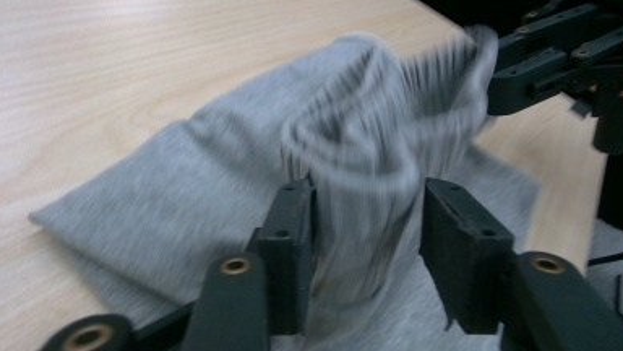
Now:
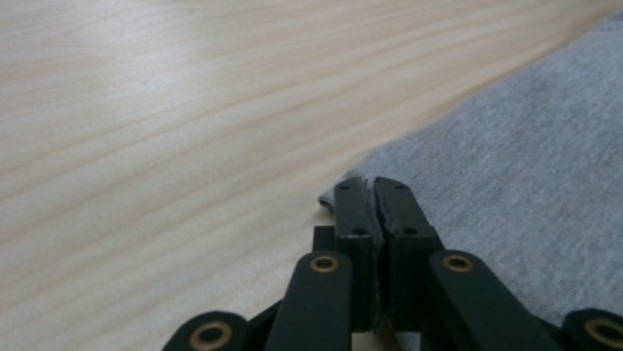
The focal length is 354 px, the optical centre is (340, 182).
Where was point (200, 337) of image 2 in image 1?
on the gripper
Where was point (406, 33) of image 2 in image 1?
[73, 7]
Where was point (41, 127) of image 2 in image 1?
out of view
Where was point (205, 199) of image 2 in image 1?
out of view
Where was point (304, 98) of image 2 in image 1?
out of view
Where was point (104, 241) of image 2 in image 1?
out of view
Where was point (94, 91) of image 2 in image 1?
out of view
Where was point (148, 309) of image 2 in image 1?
out of view
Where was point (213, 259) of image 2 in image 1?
out of view
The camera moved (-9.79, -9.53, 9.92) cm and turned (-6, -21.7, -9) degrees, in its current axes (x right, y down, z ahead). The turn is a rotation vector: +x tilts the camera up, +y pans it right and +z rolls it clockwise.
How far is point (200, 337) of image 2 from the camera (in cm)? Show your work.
Match in image 1: it moves with the camera, so can't triangulate
Estimated depth: about 5.8 cm
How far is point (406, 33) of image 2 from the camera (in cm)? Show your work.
Match in image 1: (73, 7)
Lens distortion: small
Corrected for the turn = (73, 7) rotated by (6, 21.7, 9) degrees = (262, -33)
Parallax in x = 262 - 406 = -144 px
Pixels from centre = 262 - 340 = -78 px
Depth = (focal length * move right - pixels from centre * move ahead) / parallax = (354 * (-9.79) - (-78) * 9.92) / (-144) = (-3465.66 - (-773.76)) / (-144) = -2691.9 / (-144) = 18.7 cm
